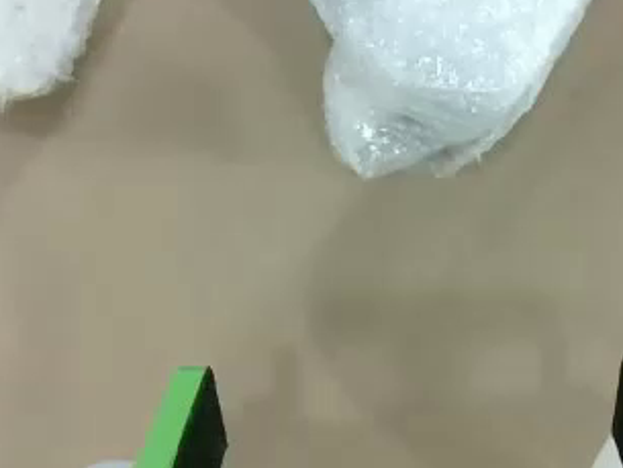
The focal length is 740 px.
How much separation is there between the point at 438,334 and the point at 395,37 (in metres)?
0.12

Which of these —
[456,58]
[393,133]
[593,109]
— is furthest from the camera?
[593,109]

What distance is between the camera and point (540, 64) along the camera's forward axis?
195mm

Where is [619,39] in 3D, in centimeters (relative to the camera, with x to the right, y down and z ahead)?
(12.2, -7.7, 27.2)

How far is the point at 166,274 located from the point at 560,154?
5.99 inches

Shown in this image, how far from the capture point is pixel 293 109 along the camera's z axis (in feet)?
0.88

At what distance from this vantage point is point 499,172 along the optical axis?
0.879ft

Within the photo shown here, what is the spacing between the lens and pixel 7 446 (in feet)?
0.85

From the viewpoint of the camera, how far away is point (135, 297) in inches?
10.34

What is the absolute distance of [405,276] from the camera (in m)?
0.27

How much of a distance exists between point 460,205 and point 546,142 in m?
0.04

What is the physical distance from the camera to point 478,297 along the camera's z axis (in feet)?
0.87

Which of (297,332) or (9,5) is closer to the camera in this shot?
(9,5)

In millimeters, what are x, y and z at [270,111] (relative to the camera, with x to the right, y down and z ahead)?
(-15, -44, 267)

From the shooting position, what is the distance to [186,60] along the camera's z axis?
0.27 meters

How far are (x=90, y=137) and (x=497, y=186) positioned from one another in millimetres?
151

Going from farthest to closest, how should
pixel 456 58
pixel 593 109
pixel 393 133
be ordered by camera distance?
pixel 593 109, pixel 393 133, pixel 456 58

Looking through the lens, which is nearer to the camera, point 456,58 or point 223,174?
point 456,58

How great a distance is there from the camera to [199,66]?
26.8cm

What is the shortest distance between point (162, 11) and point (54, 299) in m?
0.11

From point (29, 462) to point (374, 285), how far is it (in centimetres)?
14.6

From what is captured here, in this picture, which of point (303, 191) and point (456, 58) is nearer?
point (456, 58)

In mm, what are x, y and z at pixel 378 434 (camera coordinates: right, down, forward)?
(23, 72, 262)
